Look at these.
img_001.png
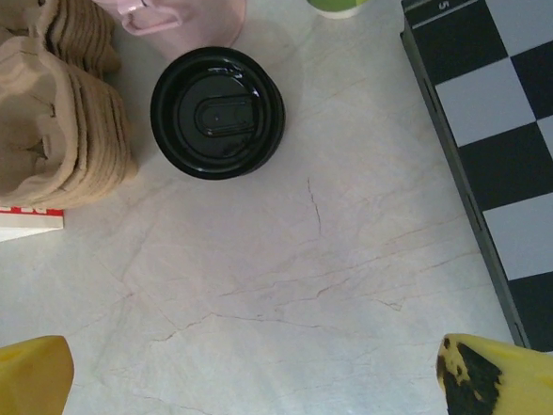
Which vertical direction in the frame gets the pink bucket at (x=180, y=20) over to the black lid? Down
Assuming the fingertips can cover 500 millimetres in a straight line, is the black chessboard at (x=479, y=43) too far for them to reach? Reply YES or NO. NO
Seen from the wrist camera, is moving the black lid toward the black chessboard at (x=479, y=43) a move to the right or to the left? Right
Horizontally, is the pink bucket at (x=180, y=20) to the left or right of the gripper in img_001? Left
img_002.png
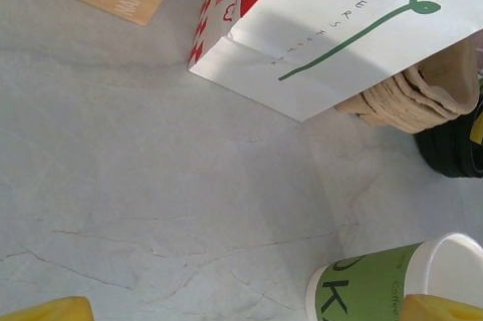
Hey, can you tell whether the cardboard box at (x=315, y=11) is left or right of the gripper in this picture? Right
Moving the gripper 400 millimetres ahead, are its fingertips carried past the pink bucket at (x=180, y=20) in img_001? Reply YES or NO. YES
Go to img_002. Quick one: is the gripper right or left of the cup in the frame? Left
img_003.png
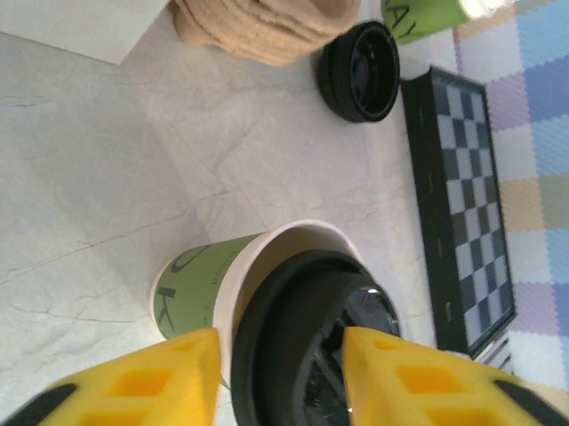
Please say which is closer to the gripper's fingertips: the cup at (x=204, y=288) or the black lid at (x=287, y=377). The black lid
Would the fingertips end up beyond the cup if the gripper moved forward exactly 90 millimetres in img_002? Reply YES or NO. NO
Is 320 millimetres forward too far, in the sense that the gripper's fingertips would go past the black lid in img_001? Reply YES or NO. YES
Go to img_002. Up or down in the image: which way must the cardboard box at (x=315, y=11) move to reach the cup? Down
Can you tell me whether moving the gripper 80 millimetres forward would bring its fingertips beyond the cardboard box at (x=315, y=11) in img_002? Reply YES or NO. NO
